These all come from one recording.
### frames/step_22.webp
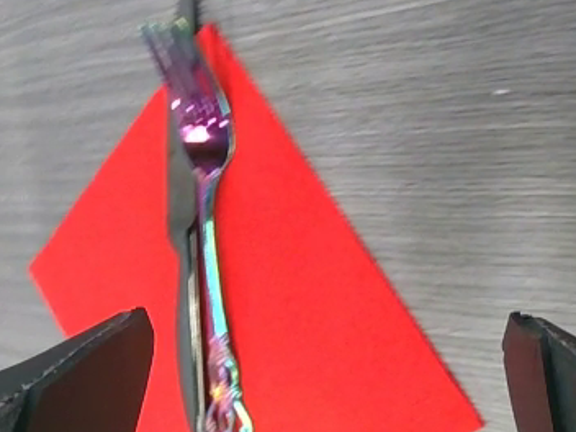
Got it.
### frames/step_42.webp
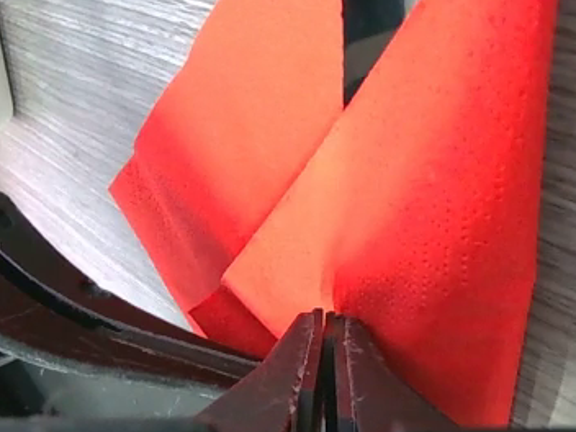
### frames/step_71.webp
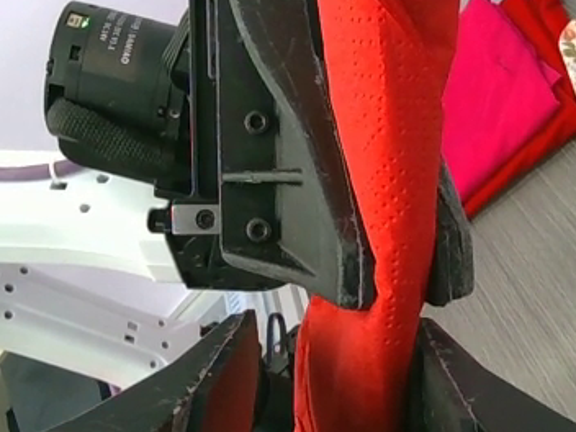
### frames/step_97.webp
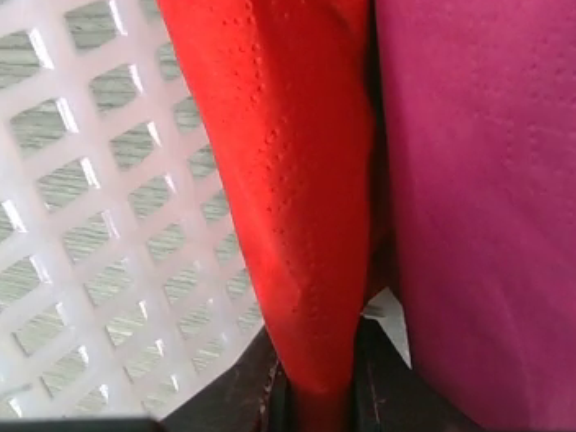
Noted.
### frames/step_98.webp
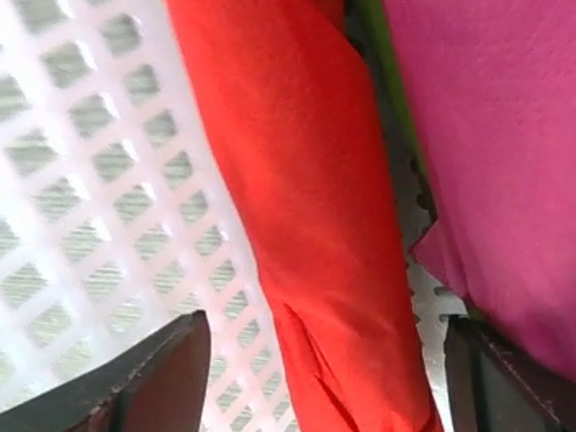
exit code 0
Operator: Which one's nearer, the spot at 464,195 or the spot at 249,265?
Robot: The spot at 464,195.
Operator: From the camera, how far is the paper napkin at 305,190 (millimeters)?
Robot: ~111 millimetres.
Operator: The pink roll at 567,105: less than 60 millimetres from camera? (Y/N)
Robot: N.
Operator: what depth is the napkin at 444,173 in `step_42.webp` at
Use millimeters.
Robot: ~104 millimetres.
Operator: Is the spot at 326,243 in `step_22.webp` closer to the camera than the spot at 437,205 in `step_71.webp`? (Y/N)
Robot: N.
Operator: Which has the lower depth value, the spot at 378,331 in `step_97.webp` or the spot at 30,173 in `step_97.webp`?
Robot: The spot at 30,173 in `step_97.webp`.
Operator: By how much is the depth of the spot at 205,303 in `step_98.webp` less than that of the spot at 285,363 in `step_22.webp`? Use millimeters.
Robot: 126 millimetres.
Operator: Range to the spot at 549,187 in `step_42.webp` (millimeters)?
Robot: ~102 millimetres.
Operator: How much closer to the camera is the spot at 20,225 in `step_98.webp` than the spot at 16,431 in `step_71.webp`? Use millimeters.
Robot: 879 millimetres.
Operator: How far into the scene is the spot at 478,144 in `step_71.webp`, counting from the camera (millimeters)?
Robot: ~556 millimetres.
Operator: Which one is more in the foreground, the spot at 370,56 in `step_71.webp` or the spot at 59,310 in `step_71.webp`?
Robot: The spot at 370,56 in `step_71.webp`.
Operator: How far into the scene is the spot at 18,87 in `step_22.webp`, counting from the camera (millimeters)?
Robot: ~373 millimetres.
